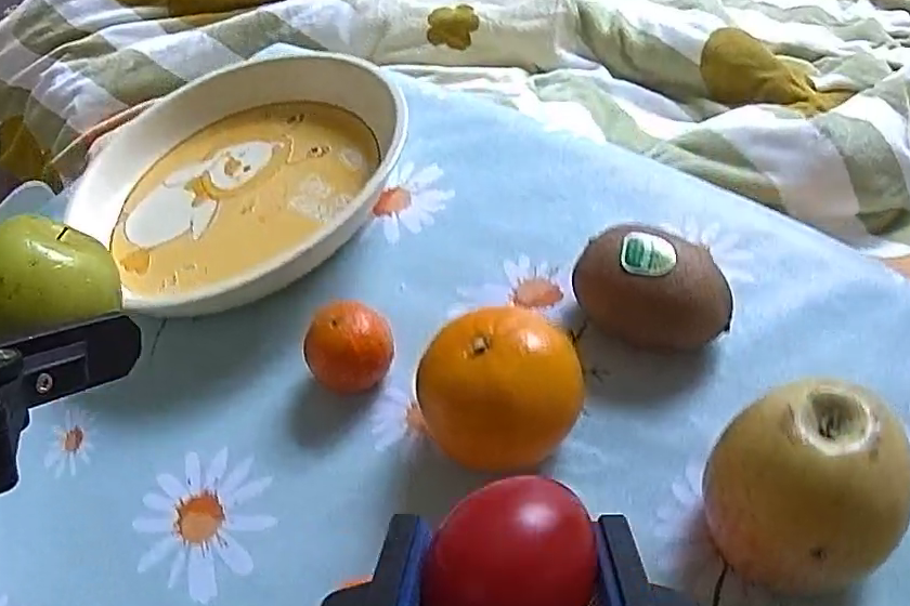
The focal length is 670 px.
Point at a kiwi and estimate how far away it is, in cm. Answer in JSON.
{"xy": [649, 288], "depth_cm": 24.8}
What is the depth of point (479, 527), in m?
0.106
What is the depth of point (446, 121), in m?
0.366
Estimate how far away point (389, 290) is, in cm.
29.8
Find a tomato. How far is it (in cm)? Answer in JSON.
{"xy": [510, 570], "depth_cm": 10.1}
